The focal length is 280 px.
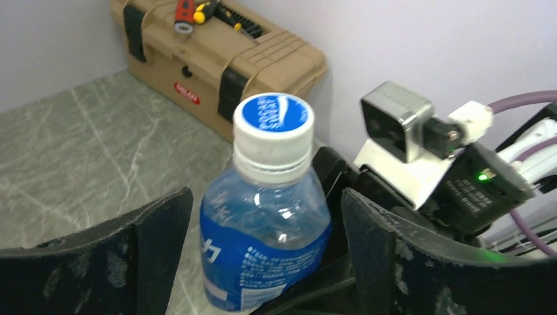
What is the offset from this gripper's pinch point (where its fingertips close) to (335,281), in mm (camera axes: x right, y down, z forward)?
(39, 51, 9)

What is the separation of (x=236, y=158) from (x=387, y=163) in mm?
127

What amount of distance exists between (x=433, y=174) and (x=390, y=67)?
0.49 meters

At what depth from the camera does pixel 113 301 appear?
0.08m

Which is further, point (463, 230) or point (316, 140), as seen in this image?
point (316, 140)

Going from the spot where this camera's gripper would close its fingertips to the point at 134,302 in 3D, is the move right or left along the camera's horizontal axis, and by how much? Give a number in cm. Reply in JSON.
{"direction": "left", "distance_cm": 4.0}

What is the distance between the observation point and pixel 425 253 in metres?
0.07

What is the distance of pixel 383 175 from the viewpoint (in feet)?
0.66

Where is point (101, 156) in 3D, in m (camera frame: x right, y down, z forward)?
(-0.350, -0.006, 0.559)

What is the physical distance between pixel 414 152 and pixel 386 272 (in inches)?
4.52

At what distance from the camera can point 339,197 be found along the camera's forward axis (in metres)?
0.22

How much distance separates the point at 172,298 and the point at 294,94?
0.41 meters

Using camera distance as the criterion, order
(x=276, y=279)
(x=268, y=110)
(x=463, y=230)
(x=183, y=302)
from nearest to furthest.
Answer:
(x=268, y=110), (x=276, y=279), (x=463, y=230), (x=183, y=302)

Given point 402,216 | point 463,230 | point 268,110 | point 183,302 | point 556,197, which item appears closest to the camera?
point 268,110

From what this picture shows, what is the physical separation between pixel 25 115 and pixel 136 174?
26.6 cm

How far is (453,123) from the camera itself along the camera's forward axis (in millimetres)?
165

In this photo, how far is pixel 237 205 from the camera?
4.62 inches

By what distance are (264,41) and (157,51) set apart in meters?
0.23

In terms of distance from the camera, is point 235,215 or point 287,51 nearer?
point 235,215

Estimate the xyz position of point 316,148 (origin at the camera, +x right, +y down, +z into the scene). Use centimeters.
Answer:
(10.0, -2.8, 73.9)

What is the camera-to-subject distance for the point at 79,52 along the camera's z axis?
0.62 metres

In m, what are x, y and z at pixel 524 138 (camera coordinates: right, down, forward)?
(0.312, -0.027, 0.355)

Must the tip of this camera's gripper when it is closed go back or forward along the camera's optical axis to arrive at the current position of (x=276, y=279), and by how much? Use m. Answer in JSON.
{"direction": "back", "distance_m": 0.020}

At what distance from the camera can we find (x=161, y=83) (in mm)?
670

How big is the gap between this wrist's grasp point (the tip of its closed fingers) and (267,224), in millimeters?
34

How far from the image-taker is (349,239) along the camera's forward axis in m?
0.13

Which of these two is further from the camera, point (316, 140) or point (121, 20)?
point (316, 140)
